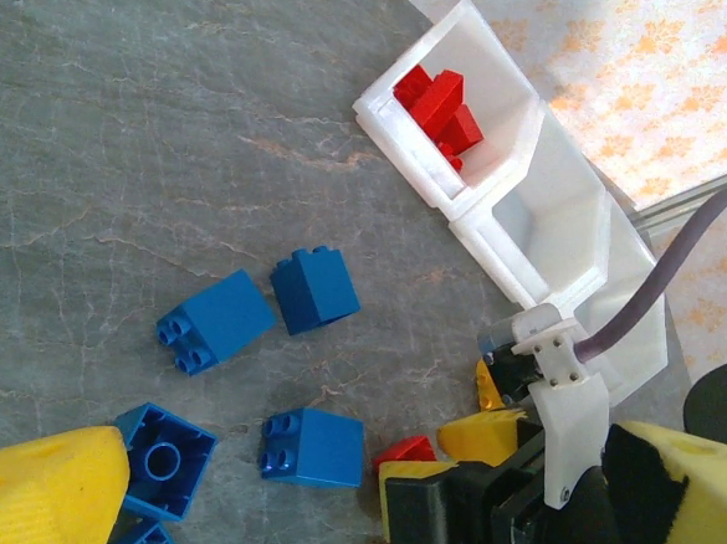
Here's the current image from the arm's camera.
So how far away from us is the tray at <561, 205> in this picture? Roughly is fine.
53 cm

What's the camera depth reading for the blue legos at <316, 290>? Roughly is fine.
27 cm

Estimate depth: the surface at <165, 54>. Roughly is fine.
29 cm

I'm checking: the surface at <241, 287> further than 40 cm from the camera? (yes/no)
no

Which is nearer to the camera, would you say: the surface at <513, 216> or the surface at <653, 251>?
the surface at <513, 216>

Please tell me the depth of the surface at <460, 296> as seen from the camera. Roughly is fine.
41 cm

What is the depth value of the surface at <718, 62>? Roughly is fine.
64 cm

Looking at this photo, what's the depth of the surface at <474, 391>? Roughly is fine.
38 cm

